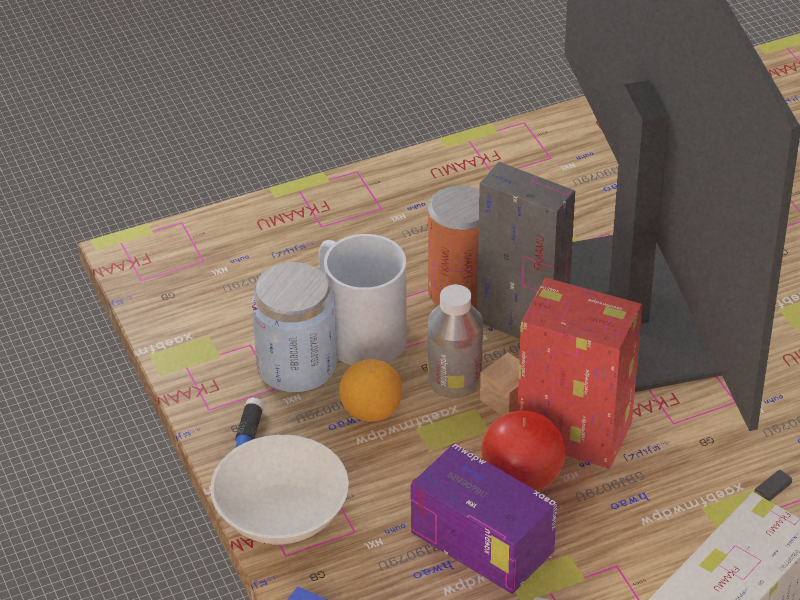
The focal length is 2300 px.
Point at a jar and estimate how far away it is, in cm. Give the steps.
Position in the image: (294, 327)
Opposite edges: (290, 262), (298, 391)
Span in pixels = √((298 − 290)² + (391 − 262)²) = 129 px
Physical span ≈ 12.8 cm
Depth = focal length × physical span / span in pixels = 2300 × 12.8 / 129 = 228.2 cm
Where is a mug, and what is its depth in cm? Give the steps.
Position in the image: (367, 296)
Opposite edges: (360, 234), (367, 359)
Span in pixels = √((367 − 360)² + (359 − 234)²) = 125 px
Physical span ≈ 12.5 cm
Depth = focal length × physical span / span in pixels = 2300 × 12.5 / 125 = 230.0 cm
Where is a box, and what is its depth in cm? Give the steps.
Position in the image: (483, 517)
Opposite edges: (417, 477), (548, 556)
Span in pixels = √((548 − 417)² + (556 − 477)²) = 153 px
Physical span ≈ 14.1 cm
Depth = focal length × physical span / span in pixels = 2300 × 14.1 / 153 = 212.0 cm
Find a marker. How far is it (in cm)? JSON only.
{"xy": [249, 421], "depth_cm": 222.8}
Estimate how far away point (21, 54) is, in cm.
368.2
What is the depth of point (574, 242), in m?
2.42
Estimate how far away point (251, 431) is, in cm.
222.1
